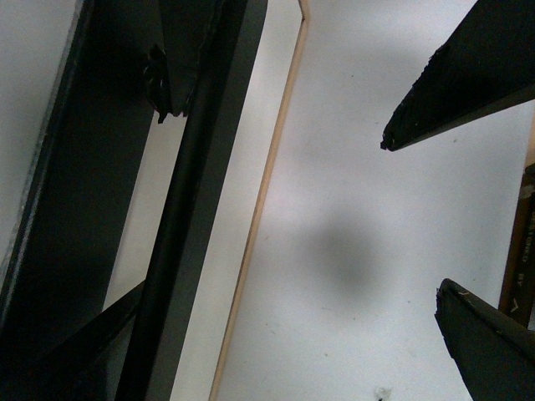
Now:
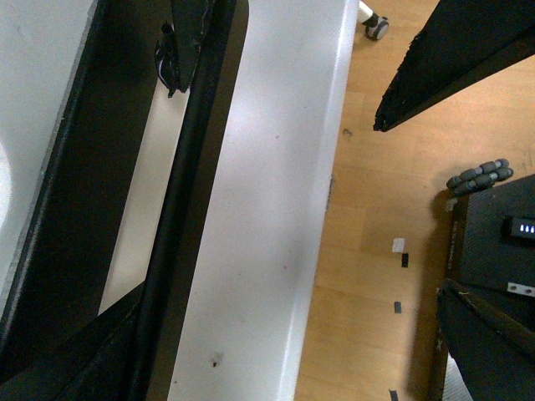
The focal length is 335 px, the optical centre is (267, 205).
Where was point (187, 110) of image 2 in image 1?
moved
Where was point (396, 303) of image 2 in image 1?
hidden
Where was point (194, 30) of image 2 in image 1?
on the gripper
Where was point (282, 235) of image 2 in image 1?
[457, 257]
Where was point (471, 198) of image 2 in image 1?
out of view
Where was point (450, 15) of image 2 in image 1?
on the gripper
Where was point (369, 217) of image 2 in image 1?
hidden
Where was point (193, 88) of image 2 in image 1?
moved
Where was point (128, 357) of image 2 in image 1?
on the gripper
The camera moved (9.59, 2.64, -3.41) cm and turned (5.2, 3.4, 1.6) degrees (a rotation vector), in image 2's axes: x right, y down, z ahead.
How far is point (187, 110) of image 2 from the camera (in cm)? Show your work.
In image 1: it moved, so can't triangulate
Estimated depth ≈ 8.2 cm
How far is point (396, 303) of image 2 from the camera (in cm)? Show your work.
In image 1: hidden, so can't triangulate
Estimated depth ≈ 89.7 cm
